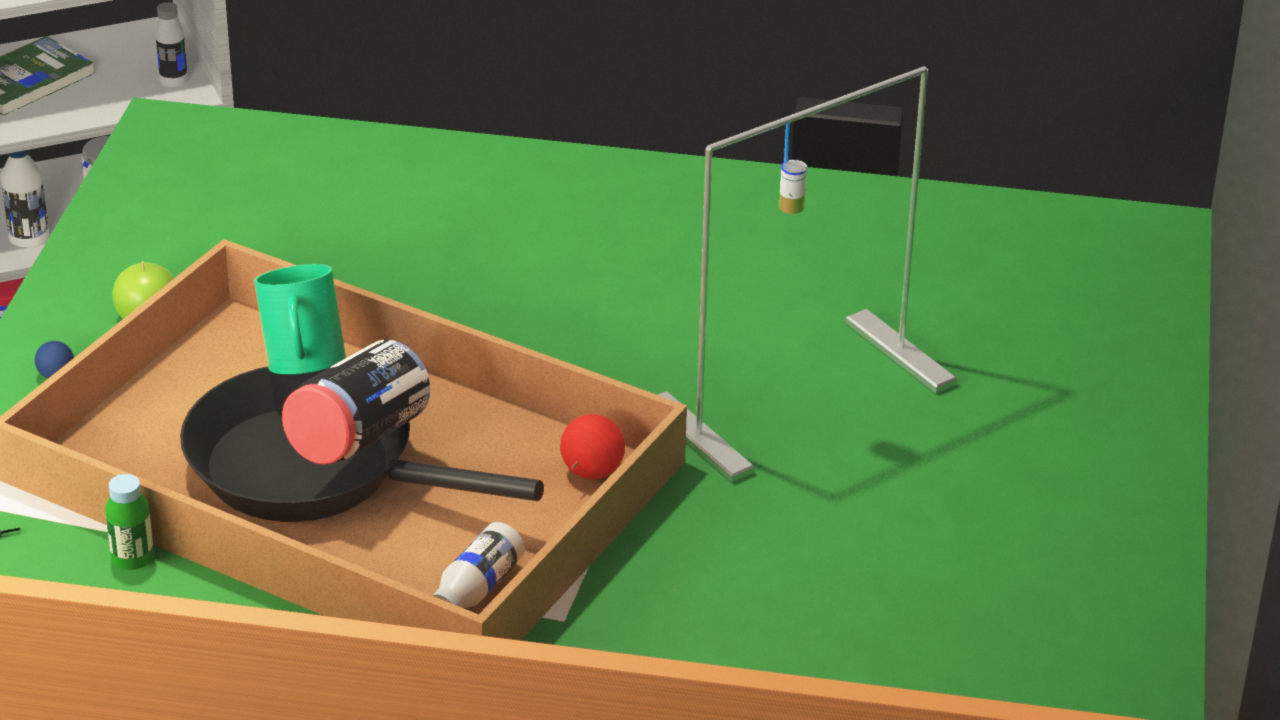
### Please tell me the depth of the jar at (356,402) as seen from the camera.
Maybe 2.91 m.

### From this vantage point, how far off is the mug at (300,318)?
That's 3.06 m.

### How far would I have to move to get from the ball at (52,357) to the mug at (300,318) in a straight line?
Just about 0.30 m.

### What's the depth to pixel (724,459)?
Around 3.06 m.

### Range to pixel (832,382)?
Somewhere near 3.19 m.

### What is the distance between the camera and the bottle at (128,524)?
Roughly 2.88 m.

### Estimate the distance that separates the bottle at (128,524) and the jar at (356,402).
roughly 0.26 m

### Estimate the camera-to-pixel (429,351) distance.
3.17 m, roughly.

